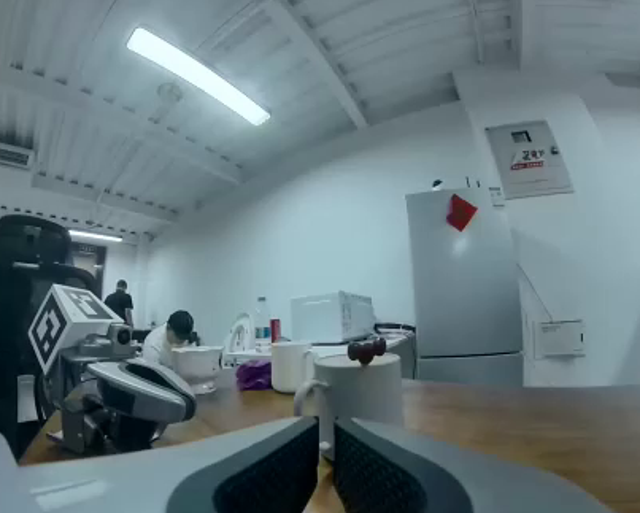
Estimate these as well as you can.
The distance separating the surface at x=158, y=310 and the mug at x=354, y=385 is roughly 4.40 m.
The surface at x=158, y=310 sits 3.54 m from the camera.
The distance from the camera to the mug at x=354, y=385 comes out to 0.16 m.
